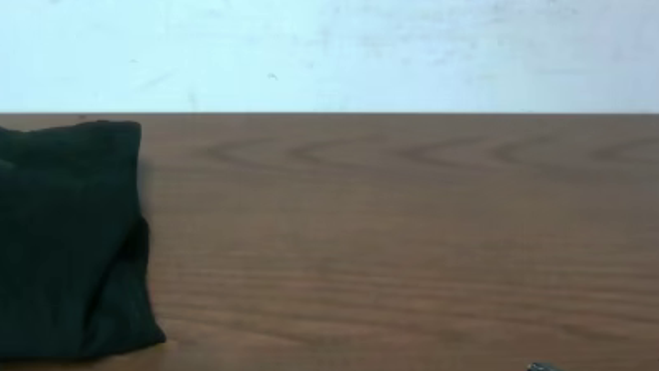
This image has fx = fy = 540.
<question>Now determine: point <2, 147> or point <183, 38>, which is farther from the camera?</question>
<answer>point <183, 38></answer>
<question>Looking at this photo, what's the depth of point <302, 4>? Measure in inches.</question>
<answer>22.1 in</answer>
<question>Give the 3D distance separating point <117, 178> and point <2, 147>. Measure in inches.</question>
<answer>3.5 in</answer>
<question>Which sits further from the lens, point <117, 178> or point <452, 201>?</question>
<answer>point <452, 201></answer>
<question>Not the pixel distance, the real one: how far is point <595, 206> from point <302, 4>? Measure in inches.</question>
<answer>13.3 in</answer>
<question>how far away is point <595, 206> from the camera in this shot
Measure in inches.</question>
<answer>19.1 in</answer>
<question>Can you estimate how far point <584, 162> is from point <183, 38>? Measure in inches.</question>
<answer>16.8 in</answer>
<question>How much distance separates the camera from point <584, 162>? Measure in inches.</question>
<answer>21.9 in</answer>
